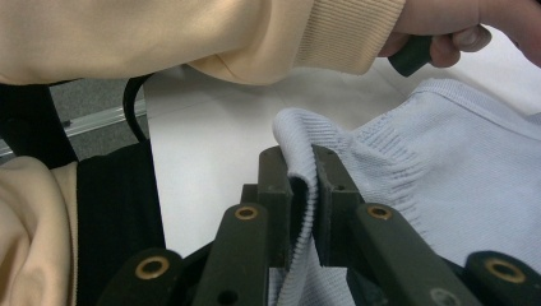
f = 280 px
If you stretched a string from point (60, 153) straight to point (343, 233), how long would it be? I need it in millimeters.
~404 mm
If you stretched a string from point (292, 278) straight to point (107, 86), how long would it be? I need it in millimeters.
~1510 mm
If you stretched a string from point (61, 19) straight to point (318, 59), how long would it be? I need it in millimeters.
~162 mm
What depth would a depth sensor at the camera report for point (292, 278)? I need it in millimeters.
~90 mm
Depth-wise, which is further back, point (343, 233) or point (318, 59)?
Point (318, 59)
